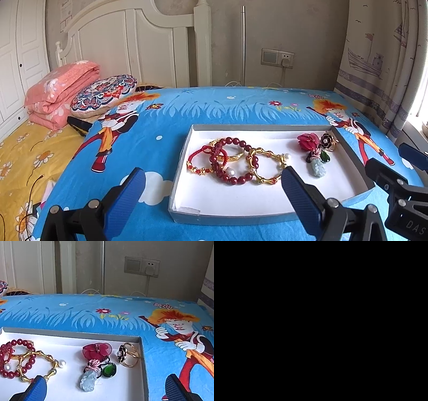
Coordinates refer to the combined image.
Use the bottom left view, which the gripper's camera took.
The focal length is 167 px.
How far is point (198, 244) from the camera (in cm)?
62.5
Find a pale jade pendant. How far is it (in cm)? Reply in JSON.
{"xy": [88, 381], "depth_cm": 22.5}
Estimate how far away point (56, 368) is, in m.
0.258
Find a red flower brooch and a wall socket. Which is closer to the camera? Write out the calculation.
Red flower brooch: pixel (96, 350), depth ≈ 26.7 cm
Wall socket: pixel (142, 265), depth ≈ 75.7 cm
Comparison: 26.7 < 75.7
Closer to the camera: red flower brooch
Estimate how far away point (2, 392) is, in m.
0.205
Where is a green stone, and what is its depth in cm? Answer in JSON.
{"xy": [109, 370], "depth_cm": 25.2}
